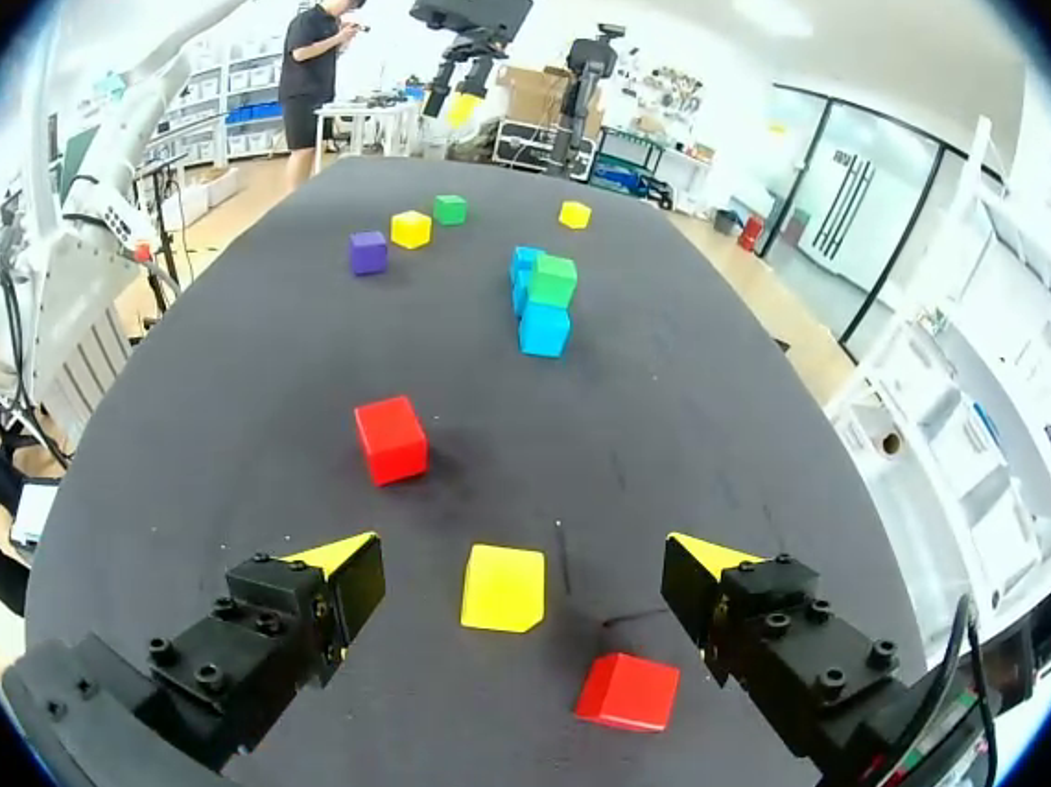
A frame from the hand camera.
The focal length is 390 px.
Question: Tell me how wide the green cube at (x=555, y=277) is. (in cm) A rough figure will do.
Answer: Around 3 cm

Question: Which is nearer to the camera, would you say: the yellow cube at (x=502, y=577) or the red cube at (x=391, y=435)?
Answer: The yellow cube

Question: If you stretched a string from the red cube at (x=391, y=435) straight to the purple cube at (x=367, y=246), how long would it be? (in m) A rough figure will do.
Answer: Around 0.21 m

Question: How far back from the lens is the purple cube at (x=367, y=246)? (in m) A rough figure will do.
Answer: Around 0.30 m

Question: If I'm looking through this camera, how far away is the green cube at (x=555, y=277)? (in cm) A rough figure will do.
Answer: Around 27 cm

